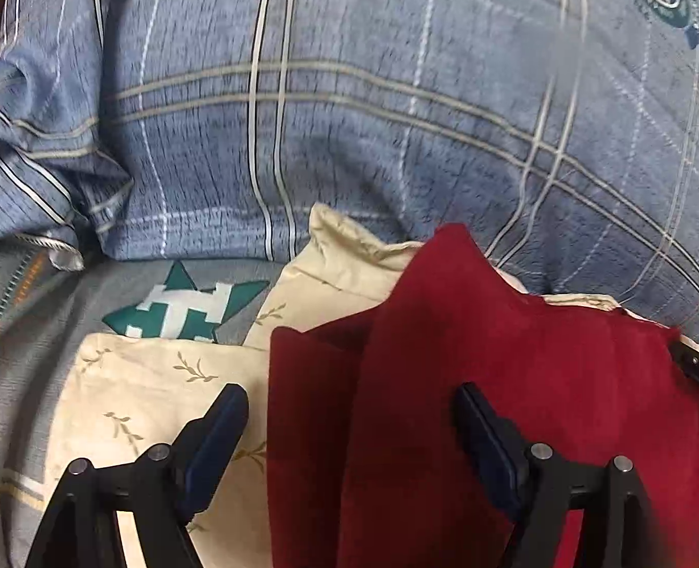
Range to the big blue plaid quilt at pixel [366, 122] (cm)?
Answer: 13.1cm
Which one is closer to the lens, the dark red garment at pixel [466, 374] or the green star logo at pixel [187, 312], in this image?
Answer: the dark red garment
Is the spot at [221, 135] in front of the spot at [591, 436], as seen from the camera?
Answer: no
Please give distance of the green star logo at pixel [187, 312] from the spot at [479, 319]. Use cm.
Answer: 15.0cm
distance from the dark red garment at pixel [466, 374] to the spot at [221, 135] (cm)?
Answer: 16.0cm
